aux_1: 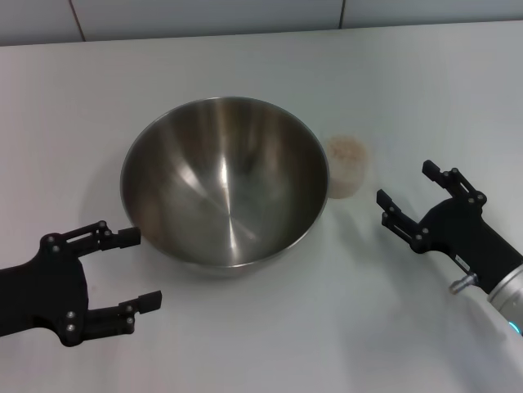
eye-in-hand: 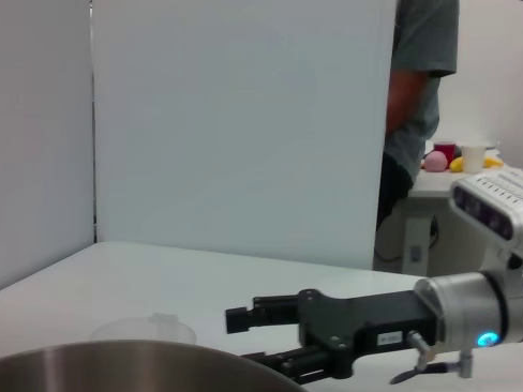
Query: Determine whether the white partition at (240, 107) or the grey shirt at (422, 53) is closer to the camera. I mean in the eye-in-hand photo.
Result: the white partition
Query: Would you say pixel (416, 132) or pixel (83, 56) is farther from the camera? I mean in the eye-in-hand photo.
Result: pixel (416, 132)
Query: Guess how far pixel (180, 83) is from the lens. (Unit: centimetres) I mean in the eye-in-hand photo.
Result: roughly 86.4 centimeters
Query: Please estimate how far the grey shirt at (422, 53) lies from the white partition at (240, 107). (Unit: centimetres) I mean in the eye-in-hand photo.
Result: roughly 77.3 centimeters
